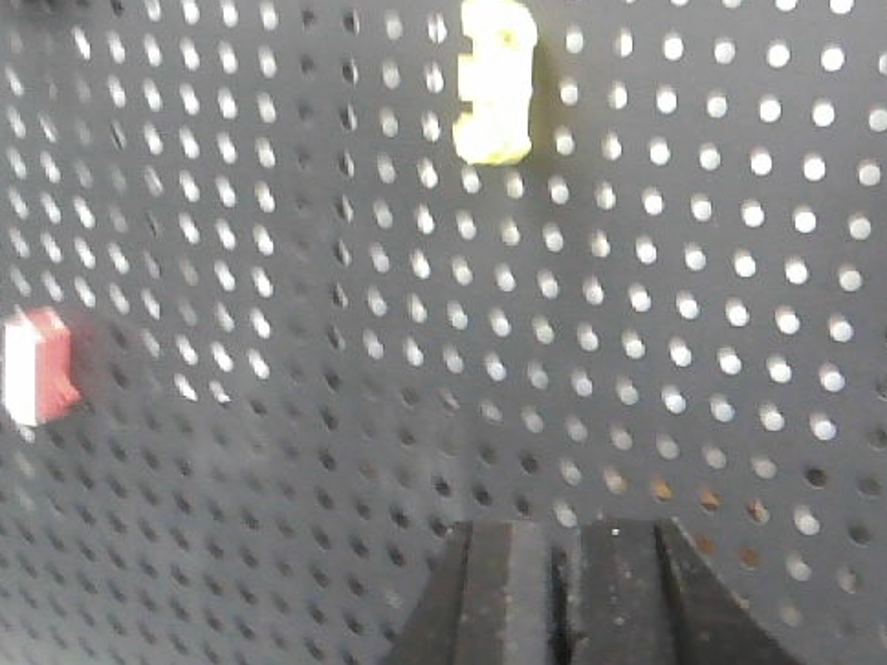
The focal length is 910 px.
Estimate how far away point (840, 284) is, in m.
0.281
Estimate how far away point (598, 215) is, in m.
0.300
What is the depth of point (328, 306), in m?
0.335
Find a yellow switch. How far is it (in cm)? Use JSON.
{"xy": [492, 76], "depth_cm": 27.6}
